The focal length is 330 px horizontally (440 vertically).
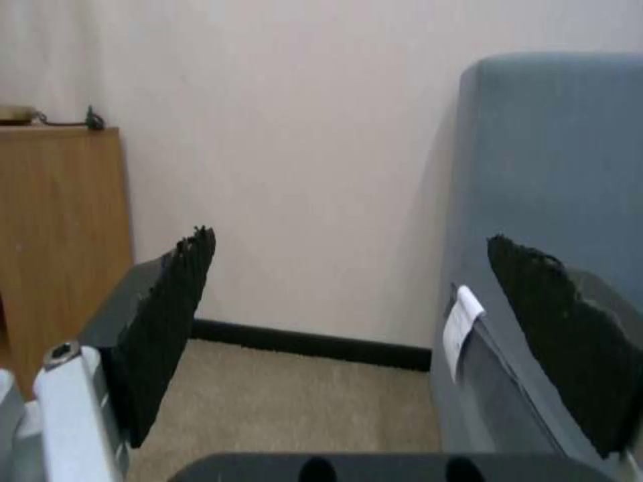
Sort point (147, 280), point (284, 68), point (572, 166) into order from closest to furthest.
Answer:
point (147, 280) → point (572, 166) → point (284, 68)

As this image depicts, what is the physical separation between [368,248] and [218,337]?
0.463m

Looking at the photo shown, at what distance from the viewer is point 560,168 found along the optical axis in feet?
1.888

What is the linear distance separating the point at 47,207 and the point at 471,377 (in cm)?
80.3

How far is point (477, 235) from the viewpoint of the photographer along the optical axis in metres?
0.617

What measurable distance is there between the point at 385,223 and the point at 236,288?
0.421 meters

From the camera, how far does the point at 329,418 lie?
0.727 metres

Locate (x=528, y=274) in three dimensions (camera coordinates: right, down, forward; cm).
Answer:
(6.3, 0.7, 10.0)

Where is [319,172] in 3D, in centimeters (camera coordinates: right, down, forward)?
(-0.8, -13.1, 81.0)

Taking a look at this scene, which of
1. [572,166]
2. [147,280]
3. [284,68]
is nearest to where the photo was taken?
[147,280]

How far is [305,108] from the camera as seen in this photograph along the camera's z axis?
0.785 m

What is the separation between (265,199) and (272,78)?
0.729 feet

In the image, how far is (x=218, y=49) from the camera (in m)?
0.786

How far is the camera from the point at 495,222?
609mm

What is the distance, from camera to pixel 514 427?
31.5 cm

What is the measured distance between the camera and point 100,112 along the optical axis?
0.857 meters

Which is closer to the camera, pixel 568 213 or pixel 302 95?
pixel 568 213

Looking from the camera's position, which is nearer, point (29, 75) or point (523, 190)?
point (523, 190)

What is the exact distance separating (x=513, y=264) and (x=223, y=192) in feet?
2.685

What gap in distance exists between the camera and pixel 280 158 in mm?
816

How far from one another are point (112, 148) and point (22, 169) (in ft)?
0.733

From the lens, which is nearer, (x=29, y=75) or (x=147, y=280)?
(x=147, y=280)

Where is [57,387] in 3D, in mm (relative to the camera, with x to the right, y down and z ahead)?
(-50, 21, 62)
